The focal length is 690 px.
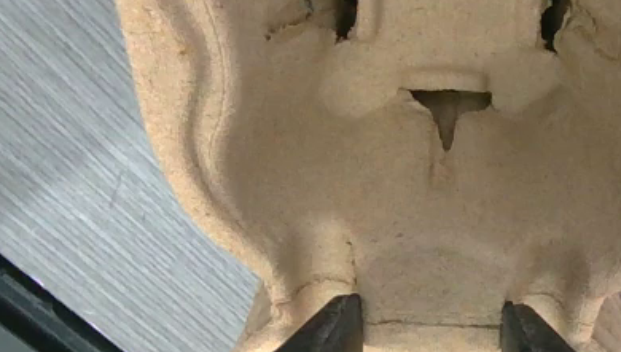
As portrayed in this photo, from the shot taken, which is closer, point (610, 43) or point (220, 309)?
point (610, 43)

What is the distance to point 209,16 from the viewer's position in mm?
116

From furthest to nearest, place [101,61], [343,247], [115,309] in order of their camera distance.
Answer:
[115,309] → [101,61] → [343,247]

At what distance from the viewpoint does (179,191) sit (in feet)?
0.437

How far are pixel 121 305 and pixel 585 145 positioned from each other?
0.195 metres

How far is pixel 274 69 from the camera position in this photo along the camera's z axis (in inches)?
5.36

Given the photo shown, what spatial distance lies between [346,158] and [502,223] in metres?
0.037

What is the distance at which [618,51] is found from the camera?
11.6 cm

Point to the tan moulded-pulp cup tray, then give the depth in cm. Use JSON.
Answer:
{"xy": [449, 58], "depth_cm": 15.6}

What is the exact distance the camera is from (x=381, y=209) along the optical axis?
0.146 metres

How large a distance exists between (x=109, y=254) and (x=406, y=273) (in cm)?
14.9

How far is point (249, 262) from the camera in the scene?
0.140 meters

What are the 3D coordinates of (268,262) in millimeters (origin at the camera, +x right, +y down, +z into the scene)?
(-8, 17, 139)

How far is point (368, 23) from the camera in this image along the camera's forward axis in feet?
0.513

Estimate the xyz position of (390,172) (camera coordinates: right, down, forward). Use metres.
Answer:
(0.018, -0.001, 0.151)

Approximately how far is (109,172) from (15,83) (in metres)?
0.037

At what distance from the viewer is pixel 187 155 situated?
0.419 feet

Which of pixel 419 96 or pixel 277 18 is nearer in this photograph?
pixel 277 18
